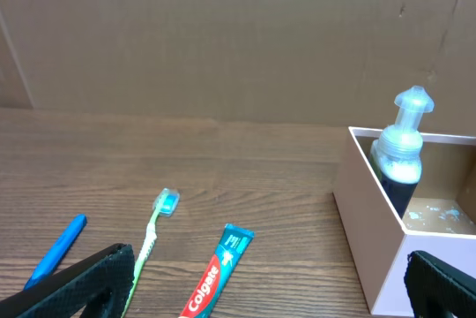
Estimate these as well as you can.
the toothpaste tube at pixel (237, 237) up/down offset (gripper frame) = 142 millimeters down
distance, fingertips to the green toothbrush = 292 millimeters
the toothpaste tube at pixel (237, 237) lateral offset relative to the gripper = 34 millimeters to the left
